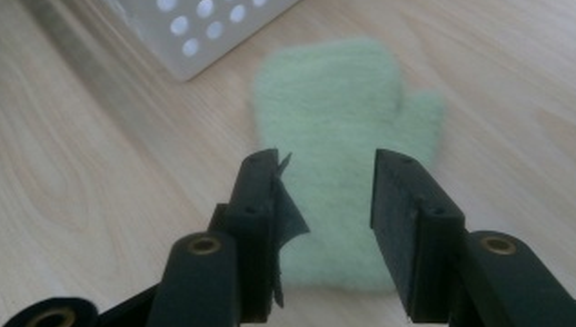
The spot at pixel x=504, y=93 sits 18.7 cm from the camera.
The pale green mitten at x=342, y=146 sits 18.0 cm from the camera.
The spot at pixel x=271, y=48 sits 21.7 cm from the camera.
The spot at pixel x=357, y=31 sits 21.4 cm from the camera.
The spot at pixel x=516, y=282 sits 6.1 cm from the camera.
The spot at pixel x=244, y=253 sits 7.5 cm from the camera.
